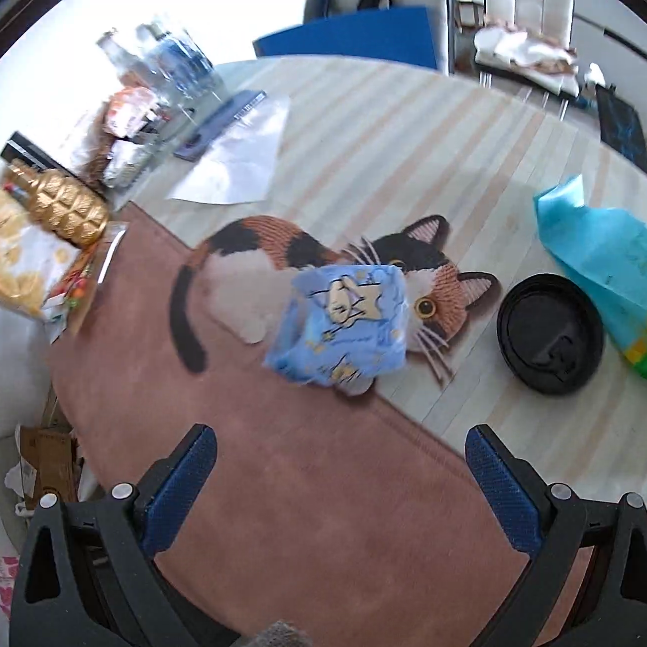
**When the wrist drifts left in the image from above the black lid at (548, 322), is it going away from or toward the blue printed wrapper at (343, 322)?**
toward

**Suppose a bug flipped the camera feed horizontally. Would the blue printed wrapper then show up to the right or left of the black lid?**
right

